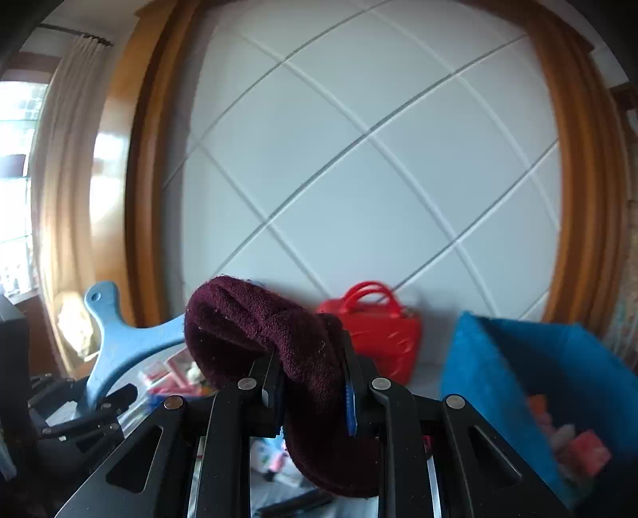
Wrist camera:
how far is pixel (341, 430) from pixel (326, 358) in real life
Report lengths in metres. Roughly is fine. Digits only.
0.03
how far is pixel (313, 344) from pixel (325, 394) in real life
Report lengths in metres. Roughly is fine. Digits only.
0.02
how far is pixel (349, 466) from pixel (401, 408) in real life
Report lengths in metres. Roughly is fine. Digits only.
0.05
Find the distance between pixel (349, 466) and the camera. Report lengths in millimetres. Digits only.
80
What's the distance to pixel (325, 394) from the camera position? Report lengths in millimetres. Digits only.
80
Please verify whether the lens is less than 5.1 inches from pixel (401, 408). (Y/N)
Y
